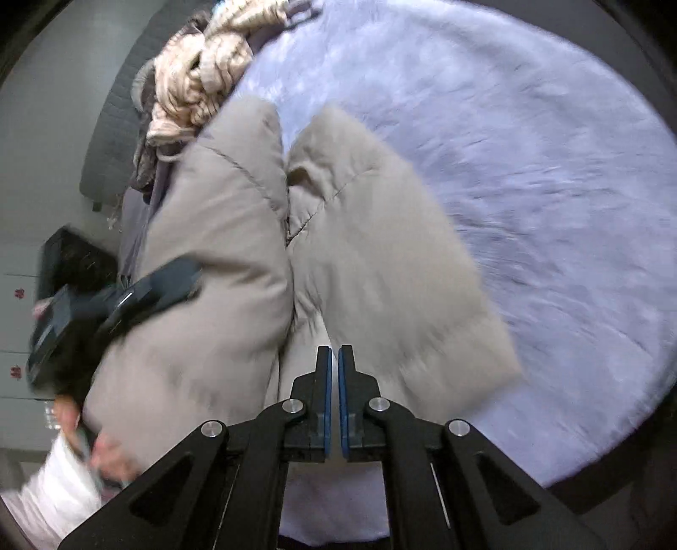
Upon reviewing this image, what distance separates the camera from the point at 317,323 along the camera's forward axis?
188 millimetres

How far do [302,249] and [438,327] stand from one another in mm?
123

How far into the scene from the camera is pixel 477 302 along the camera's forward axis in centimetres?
13.6

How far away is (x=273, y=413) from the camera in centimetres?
7.0

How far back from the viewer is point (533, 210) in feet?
0.405

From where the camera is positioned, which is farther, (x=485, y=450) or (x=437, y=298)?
(x=437, y=298)

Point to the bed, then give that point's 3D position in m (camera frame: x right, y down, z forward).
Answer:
(529, 178), at (0.130, -0.073, 0.124)

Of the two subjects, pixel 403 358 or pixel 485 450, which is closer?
pixel 485 450

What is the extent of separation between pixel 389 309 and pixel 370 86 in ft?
0.747

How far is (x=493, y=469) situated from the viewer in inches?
1.71

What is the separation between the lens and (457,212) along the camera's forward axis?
15.9 centimetres

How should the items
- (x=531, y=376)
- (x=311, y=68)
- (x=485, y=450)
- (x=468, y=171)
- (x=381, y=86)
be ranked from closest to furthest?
(x=485, y=450) → (x=531, y=376) → (x=468, y=171) → (x=381, y=86) → (x=311, y=68)

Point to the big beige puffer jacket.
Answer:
(237, 262)

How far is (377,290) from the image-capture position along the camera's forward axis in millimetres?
162

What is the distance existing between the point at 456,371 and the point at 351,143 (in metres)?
0.196

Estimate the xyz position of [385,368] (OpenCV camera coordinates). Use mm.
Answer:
(32, 49, 152)

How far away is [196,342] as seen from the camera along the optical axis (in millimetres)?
130

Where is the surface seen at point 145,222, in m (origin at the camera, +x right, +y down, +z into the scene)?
(-0.749, -0.262, 0.819)

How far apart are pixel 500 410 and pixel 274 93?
481mm
